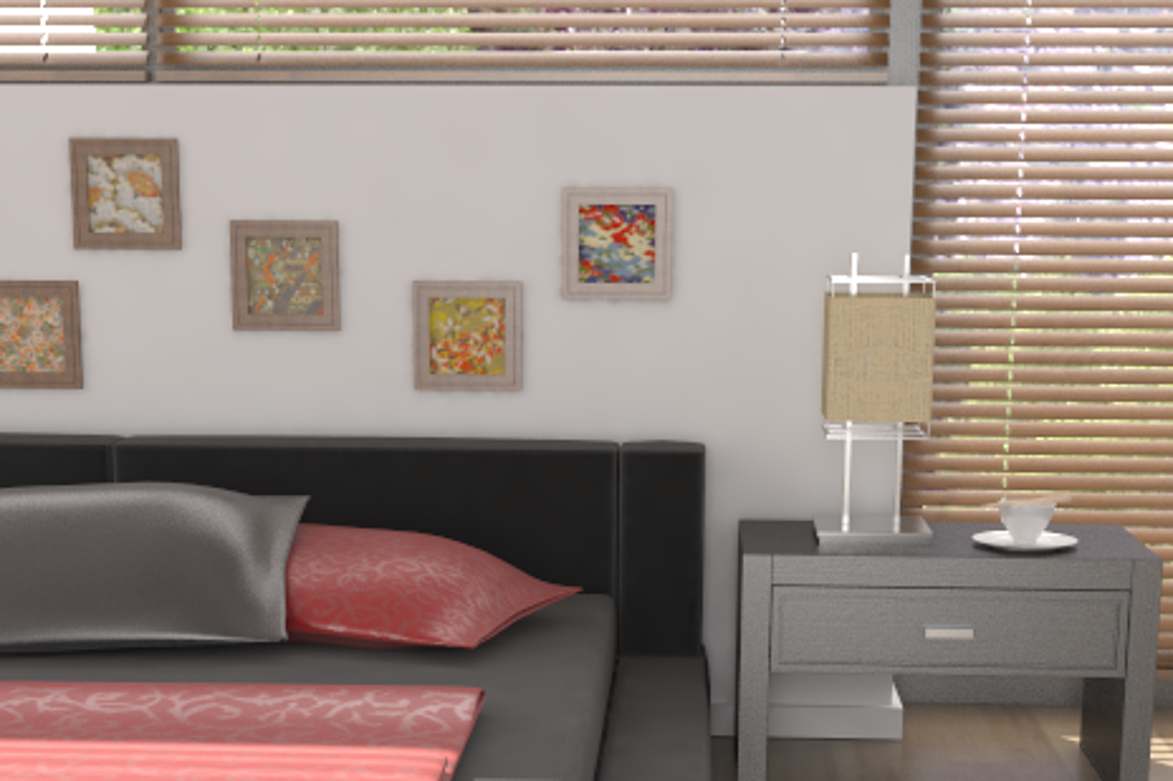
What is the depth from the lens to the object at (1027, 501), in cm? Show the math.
Opposite edges: (994, 502), (1070, 500)
Physical span parallel to the image plane ~ 13.0 cm
Span in pixels = sqrt((1070 - 994)**2 + (502 - 500)**2) = 76 px
Focal length ~ 2240 px
Depth = focal length * physical span / span in pixels = 2240 * 13.0 / 76 = 383.2 cm
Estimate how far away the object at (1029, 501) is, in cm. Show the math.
Opposite edges: (996, 501), (1070, 499)
Physical span parallel to the image plane ~ 12.8 cm
Span in pixels = sqrt((1070 - 996)**2 + (501 - 499)**2) = 74 px
Depth = focal length * physical span / span in pixels = 2240 * 12.8 / 74 = 387.5 cm
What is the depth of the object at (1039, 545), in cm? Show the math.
Opposite edges: (971, 540), (1077, 543)
Physical span parallel to the image plane ~ 18.3 cm
Span in pixels = sqrt((1077 - 971)**2 + (543 - 540)**2) = 106 px
Depth = focal length * physical span / span in pixels = 2240 * 18.3 / 106 = 386.7 cm
